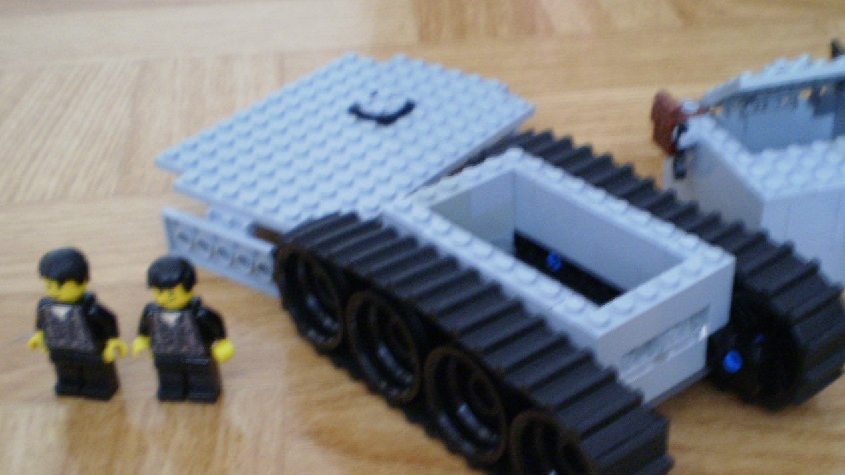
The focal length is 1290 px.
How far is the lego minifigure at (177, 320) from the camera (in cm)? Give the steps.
Endpoints: (148, 267), (219, 396)
Real size ≈ 3.8 cm
Size in the image = sqrt((219 - 148)^2 + (396 - 267)^2) = 147 px
Distance = focal length * real size / size in the image = 1290 * 3.8 / 147 = 33.3 cm
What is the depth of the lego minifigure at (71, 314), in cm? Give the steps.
Endpoints: (41, 259), (111, 398)
Real size ≈ 4.1 cm
Size in the image = sqrt((111 - 41)^2 + (398 - 259)^2) = 156 px
Distance = focal length * real size / size in the image = 1290 * 4.1 / 156 = 33.9 cm
